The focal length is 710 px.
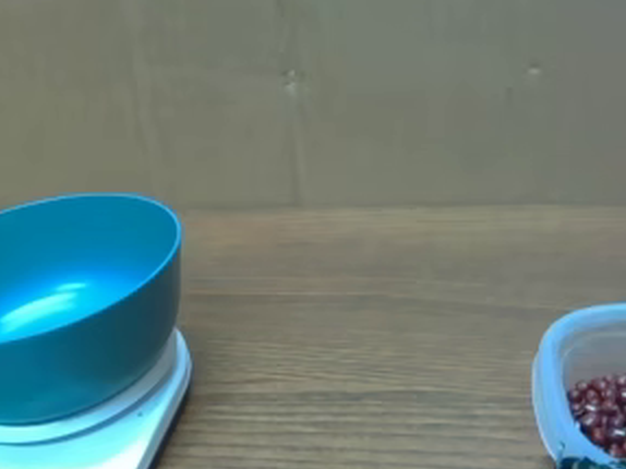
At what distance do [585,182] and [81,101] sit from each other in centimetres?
44.8

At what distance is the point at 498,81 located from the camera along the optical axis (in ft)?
1.92

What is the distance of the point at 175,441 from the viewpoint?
382 millimetres

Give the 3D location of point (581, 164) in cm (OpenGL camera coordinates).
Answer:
(20.9, 5.6, -60.1)

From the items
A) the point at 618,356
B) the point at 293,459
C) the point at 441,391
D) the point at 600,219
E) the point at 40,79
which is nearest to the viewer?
the point at 618,356

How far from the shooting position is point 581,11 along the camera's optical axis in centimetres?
55.3

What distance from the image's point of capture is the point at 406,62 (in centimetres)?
59.0

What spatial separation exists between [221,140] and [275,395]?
303 mm

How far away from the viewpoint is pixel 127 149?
67.0 centimetres

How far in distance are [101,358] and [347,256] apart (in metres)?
0.27

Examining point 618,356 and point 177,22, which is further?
point 177,22

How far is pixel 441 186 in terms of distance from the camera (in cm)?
63.0

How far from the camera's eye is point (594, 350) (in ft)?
1.09

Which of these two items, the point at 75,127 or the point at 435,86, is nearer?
the point at 435,86

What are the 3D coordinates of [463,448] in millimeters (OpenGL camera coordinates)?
(73, -106, -368)

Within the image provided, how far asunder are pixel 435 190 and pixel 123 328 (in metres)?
0.37

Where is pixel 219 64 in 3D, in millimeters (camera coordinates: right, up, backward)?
(-83, 150, -618)

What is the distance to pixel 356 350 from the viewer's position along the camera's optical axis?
44.8 cm

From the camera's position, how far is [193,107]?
0.64 m

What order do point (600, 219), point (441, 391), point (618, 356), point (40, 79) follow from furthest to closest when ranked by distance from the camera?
point (40, 79), point (600, 219), point (441, 391), point (618, 356)

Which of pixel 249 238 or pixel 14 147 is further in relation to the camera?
pixel 14 147

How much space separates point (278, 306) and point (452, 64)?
0.24 meters

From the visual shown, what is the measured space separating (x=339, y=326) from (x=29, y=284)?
205 millimetres
